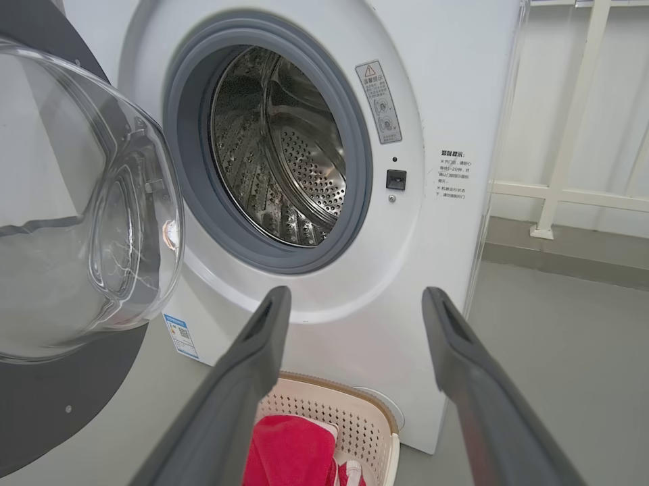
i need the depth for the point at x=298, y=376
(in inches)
21.4 in
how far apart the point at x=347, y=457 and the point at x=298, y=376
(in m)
0.151 m
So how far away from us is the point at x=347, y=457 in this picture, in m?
0.502 m
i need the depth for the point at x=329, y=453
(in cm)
47.2 cm
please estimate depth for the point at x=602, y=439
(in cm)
54.2 cm
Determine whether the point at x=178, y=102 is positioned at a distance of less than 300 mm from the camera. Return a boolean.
false
